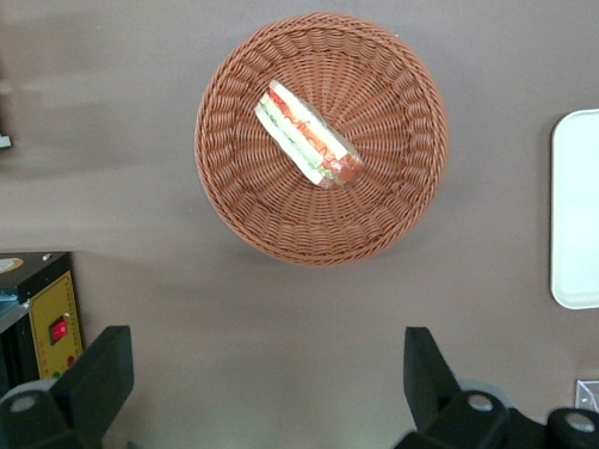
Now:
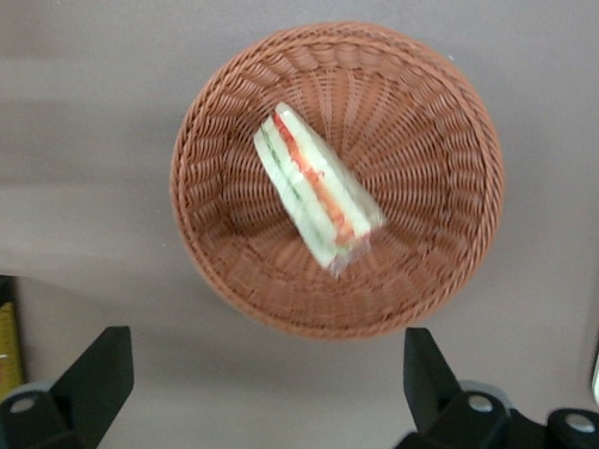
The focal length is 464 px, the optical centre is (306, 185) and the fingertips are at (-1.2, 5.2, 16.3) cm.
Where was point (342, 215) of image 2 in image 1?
[325, 147]
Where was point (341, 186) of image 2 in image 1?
[323, 128]
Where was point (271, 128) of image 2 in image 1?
[267, 100]
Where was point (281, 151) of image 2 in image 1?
[276, 113]
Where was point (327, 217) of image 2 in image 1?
[315, 150]
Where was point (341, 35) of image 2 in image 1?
[311, 22]
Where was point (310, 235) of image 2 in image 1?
[304, 165]
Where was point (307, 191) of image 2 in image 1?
[298, 136]
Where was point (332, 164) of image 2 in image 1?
[315, 116]
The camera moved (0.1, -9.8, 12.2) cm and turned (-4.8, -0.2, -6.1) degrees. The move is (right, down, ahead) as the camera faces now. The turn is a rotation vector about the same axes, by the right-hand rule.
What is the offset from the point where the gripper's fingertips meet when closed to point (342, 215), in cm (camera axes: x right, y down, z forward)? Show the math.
In image 1: (325, 147)
Lens distortion: small
With the camera's turn undone = (325, 147) rotated by (4.8, 0.2, 6.1) degrees = (333, 110)
Parallax in y = 110 − 215 = -105 px
Pixels from centre = 110 − 185 = -75 px
Depth = (focal length × move down − pixels from centre × move ahead) / parallax = (464 × (-9.8) − (-75) × 12.2) / (-105) = (-4547.2 − (-915)) / (-105) = -3632.2 / (-105) = 34.6 cm
Right of the camera = (x − centre x) × depth / focal length = (342 − 306) × 34.6 / 464 = 2.7 cm
Down from the camera = (y − centre y) × depth / focal length = (215 − 185) × 34.6 / 464 = 2.2 cm
From the fingertips = (right, down, depth) − fingertips = (2.7, 2.2, 34.6) − (-1.2, 5.2, 16.3) = (3.9, -3.0, 18.3) cm
Between the fingers? no
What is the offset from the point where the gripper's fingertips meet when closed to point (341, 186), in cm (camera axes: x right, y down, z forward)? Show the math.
In image 1: (323, 128)
Lens distortion: small
With the camera's turn undone = (323, 128) rotated by (4.8, 0.2, 6.1) degrees = (333, 90)
Parallax in y = 90 − 186 = -96 px
Pixels from centre = 90 − 185 = -95 px
Depth = (focal length × move down − pixels from centre × move ahead) / parallax = (464 × (-9.8) − (-95) × 12.2) / (-96) = (-4547.2 − (-1159)) / (-96) = -3388.2 / (-96) = 35.3 cm
Right of the camera = (x − centre x) × depth / focal length = (341 − 306) × 35.3 / 464 = 2.7 cm
Down from the camera = (y − centre y) × depth / focal length = (186 − 185) × 35.3 / 464 = 0.1 cm
From the fingertips = (right, down, depth) − fingertips = (2.7, 0.1, 35.3) − (-1.2, 5.2, 16.3) = (3.9, -5.1, 19.0) cm
Between the fingers? no
